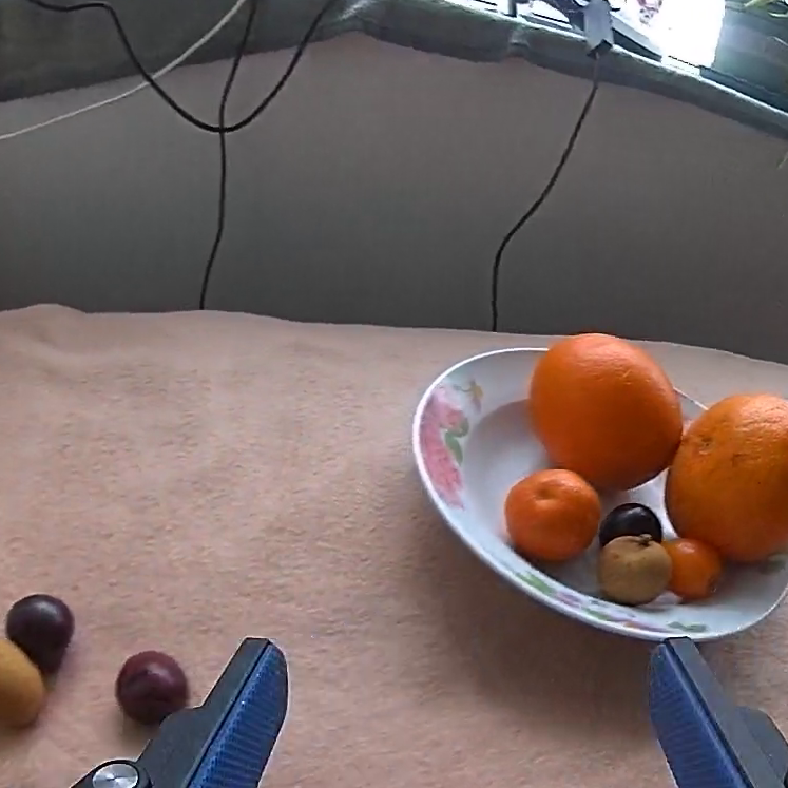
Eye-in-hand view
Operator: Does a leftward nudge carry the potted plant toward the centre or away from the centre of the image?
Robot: toward the centre
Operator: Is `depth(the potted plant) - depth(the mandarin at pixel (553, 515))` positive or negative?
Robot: positive
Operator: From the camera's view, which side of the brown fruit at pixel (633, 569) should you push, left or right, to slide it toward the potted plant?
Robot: left
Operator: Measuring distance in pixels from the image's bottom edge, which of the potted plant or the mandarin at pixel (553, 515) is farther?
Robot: the potted plant
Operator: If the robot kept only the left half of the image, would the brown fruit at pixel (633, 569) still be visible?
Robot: no
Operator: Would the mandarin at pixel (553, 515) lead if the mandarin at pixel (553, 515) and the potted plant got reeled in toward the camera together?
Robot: yes
